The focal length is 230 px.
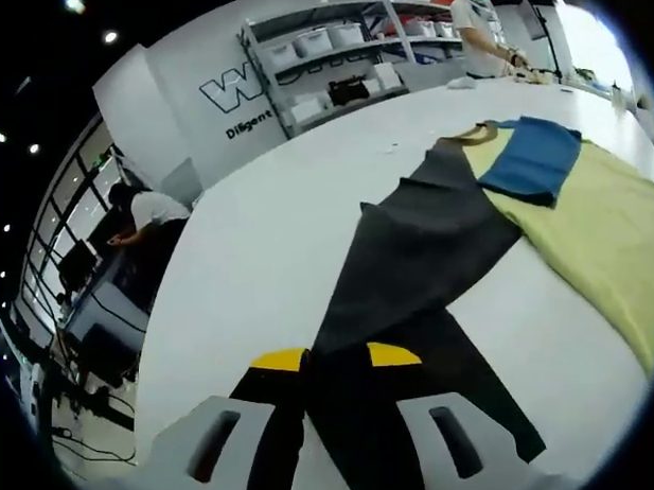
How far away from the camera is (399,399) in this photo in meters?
0.058

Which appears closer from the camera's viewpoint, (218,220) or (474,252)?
(474,252)

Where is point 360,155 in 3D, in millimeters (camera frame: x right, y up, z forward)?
(59, 156, 368)

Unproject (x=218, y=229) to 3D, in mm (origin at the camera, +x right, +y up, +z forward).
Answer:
(-199, 28, 380)

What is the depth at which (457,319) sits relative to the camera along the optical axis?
11.0 cm

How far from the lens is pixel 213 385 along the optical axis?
0.137 metres

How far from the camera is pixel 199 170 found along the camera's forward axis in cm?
202.6

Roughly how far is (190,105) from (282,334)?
2.553m

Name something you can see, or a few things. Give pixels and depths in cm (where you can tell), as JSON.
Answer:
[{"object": "garment", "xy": [590, 225]}, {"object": "white table", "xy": [272, 246], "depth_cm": 25.3}]

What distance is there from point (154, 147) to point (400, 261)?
235.2 centimetres

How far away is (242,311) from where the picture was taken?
0.192 meters

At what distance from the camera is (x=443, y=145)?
26.9cm

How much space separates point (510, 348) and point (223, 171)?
8.341 feet

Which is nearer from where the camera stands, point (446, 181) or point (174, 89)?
point (446, 181)

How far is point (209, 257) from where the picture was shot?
1.014 ft

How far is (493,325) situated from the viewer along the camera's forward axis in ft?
0.316

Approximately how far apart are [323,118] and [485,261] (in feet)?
7.426

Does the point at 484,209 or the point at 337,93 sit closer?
the point at 484,209
